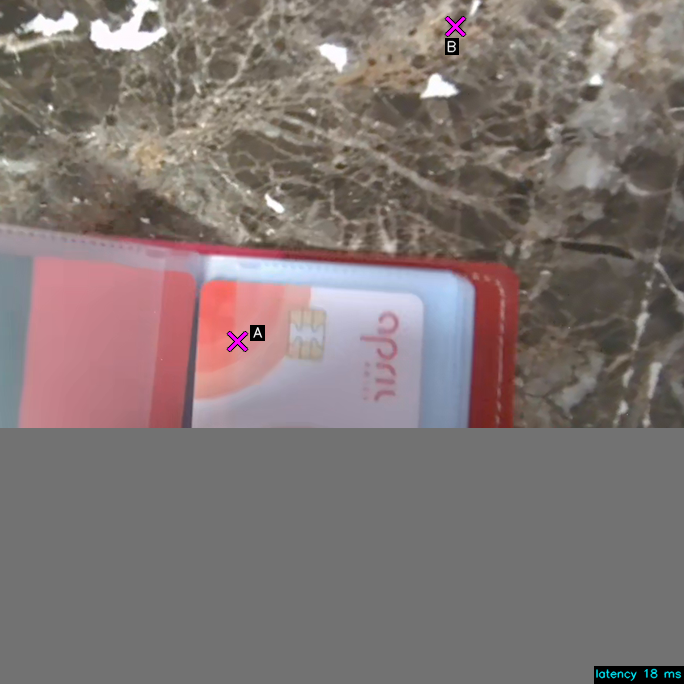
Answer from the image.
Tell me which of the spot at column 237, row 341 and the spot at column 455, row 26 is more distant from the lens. the spot at column 455, row 26
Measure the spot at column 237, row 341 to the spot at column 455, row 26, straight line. about 9.4 cm
